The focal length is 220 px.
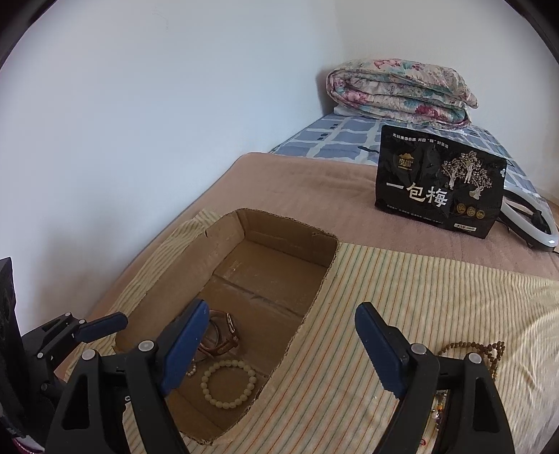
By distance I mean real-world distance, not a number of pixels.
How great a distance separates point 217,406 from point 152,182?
0.413 m

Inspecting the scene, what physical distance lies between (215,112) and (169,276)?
0.427 meters

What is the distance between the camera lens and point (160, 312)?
237mm

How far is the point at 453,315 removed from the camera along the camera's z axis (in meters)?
0.194

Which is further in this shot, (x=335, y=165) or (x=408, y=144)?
(x=335, y=165)

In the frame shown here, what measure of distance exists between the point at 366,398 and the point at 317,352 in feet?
0.246

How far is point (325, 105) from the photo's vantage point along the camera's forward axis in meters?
1.040

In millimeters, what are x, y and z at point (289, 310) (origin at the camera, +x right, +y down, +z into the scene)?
(12, 98, 246)

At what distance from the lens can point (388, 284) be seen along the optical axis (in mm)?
252

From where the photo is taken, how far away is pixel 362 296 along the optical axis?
24.8 cm

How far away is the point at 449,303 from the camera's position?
207mm

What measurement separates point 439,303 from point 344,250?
15.5 centimetres

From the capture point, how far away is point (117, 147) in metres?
0.309

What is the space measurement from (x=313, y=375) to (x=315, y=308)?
0.083m

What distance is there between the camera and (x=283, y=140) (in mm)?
785

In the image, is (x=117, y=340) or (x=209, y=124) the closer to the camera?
(x=117, y=340)

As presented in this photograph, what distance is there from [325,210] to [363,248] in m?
0.113

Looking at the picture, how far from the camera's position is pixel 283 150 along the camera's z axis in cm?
68.2

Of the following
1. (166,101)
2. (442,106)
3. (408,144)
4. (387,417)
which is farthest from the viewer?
(442,106)

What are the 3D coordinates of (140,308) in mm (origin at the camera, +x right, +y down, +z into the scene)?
(-167, 95, 214)

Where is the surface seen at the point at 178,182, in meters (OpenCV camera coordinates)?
(-0.227, -0.104, 0.455)

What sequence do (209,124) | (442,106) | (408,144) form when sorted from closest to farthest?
(408,144), (209,124), (442,106)

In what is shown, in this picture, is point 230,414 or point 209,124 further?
point 209,124
